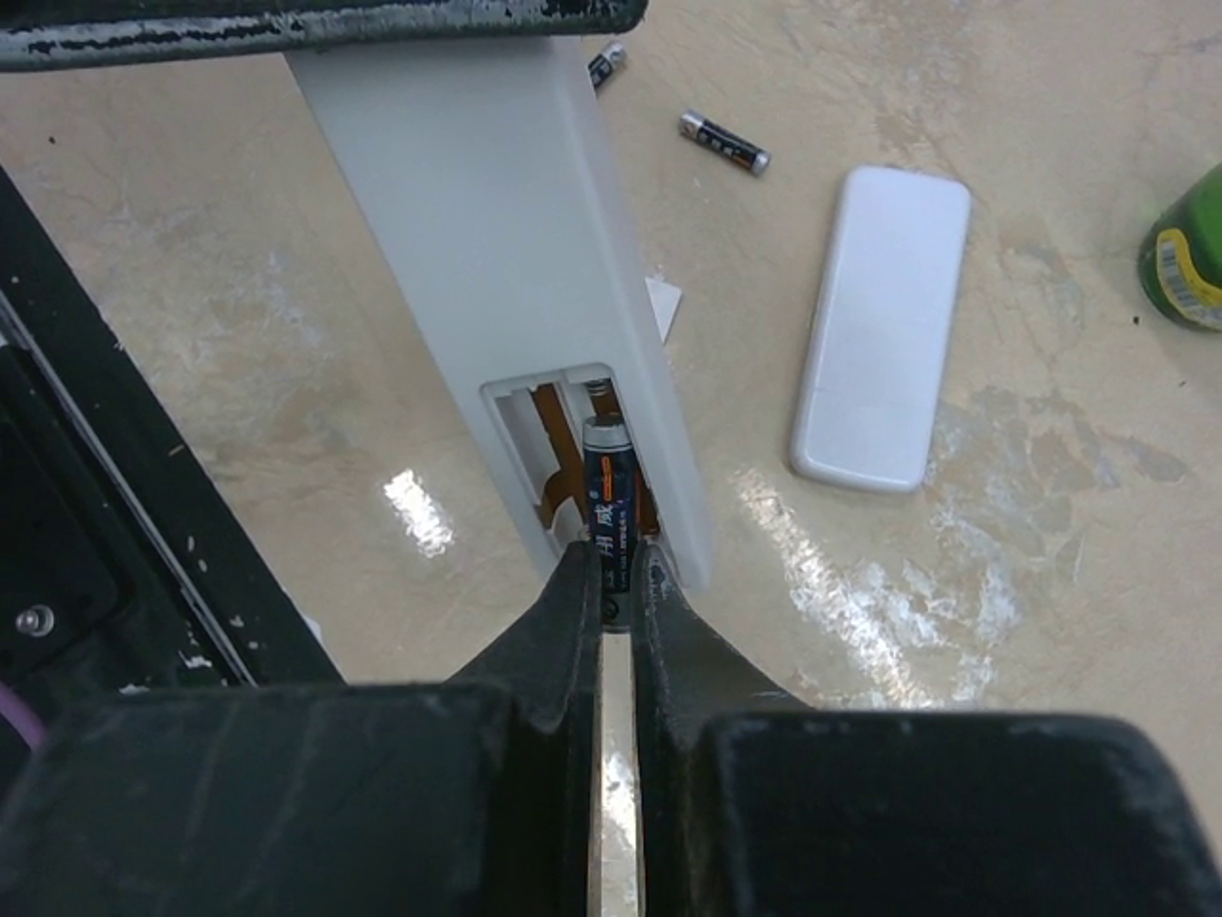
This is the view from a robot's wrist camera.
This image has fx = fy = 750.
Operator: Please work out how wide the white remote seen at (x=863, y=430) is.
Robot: 54 millimeters
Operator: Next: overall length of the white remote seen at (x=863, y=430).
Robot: 133 millimeters
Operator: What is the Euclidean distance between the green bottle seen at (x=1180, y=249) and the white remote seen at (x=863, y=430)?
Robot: 138 millimeters
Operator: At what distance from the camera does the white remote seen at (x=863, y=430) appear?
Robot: 300 millimeters
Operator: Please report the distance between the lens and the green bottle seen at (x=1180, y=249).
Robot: 285 millimeters
